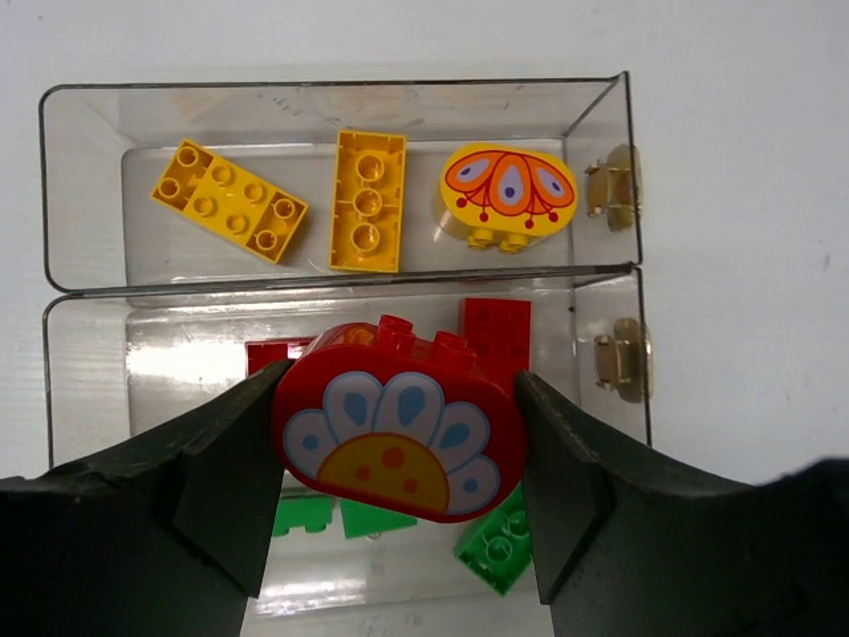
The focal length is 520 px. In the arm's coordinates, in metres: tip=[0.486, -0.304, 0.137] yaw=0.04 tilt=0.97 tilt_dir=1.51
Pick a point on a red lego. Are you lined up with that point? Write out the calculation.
Red lego: at (390, 421)
Where the gripper would land if lowered straight down: (403, 381)
Gap right in the image ≈ -0.005 m
Gap up in the image ≈ -0.009 m
Image right, in the arm's axes = (cos(yaw), sin(yaw)) = (cos(0.04), sin(0.04)) = (0.999, 0.040)
Image up, in the arm's axes = (-sin(yaw), cos(yaw)) = (-0.040, 0.999)
Move = gap right × image right + gap up × image up = -0.005 × (0.999, 0.040) + (-0.009) × (-0.040, 0.999) = (-0.005, -0.009) m
Goal = tip + move = (0.486, -0.304) + (-0.005, -0.009) = (0.481, -0.313) m
Length of the move = √((-0.005)² + (-0.009)²) = 0.010 m
Lined up (within 0.02 m)? 0.010 < 0.02, so yes
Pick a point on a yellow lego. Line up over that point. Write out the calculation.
Yellow lego: at (204, 186)
Where the gripper would land if lowered straight down: (403, 381)
Gap right in the image ≈ -0.082 m
Gap up in the image ≈ 0.084 m
Image right, in the arm's axes = (cos(yaw), sin(yaw)) = (cos(0.04), sin(0.04)) = (0.999, 0.040)
Image up, in the arm's axes = (-sin(yaw), cos(yaw)) = (-0.040, 0.999)
Move = gap right × image right + gap up × image up = -0.082 × (0.999, 0.040) + 0.084 × (-0.040, 0.999) = (-0.085, 0.081) m
Goal = tip + move = (0.486, -0.304) + (-0.085, 0.081) = (0.401, -0.223) m
Length of the move = √((-0.085)² + 0.081²) = 0.117 m
Already lined up (within 0.02 m)? 0.117 ≥ 0.02, so no
